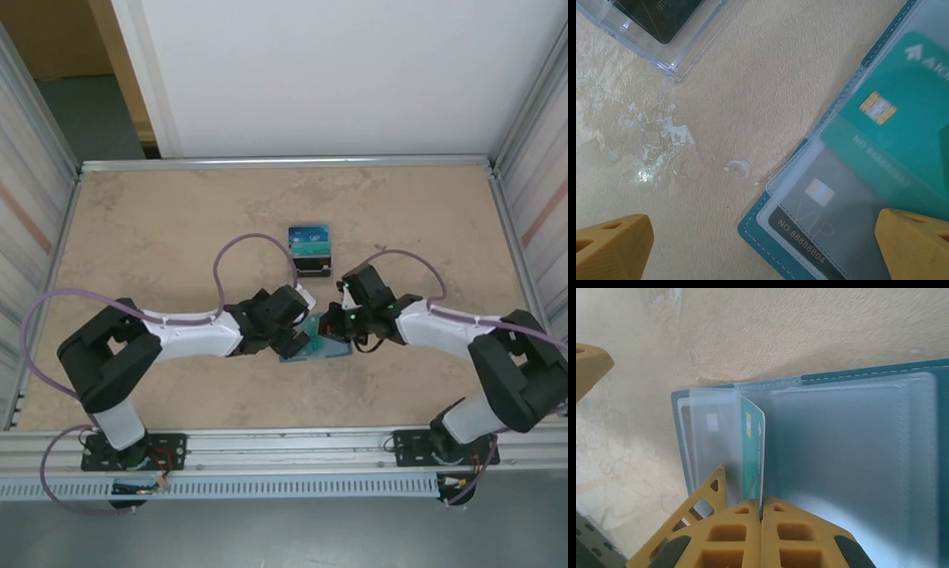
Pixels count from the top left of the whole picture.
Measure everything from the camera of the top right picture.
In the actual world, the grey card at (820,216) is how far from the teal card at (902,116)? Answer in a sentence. From the grey card at (820,216) to the teal card at (902,116) it is 54mm.
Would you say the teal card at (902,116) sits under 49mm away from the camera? no
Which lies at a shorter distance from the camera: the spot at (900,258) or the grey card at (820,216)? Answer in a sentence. Between the spot at (900,258) and the grey card at (820,216), the lens is nearest to the spot at (900,258).
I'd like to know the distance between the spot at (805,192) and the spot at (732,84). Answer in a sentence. The vector from the spot at (805,192) to the spot at (732,84) has a length of 71mm.
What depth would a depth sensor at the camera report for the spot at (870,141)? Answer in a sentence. The photo places the spot at (870,141) at a depth of 95mm.
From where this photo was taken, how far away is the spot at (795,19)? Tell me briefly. The spot at (795,19) sits 124mm from the camera.
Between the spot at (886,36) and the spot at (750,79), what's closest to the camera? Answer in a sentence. Measured from the camera, the closer of the spot at (886,36) and the spot at (750,79) is the spot at (886,36).
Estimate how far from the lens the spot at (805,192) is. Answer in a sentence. The estimated depth of the spot at (805,192) from the camera is 106mm.
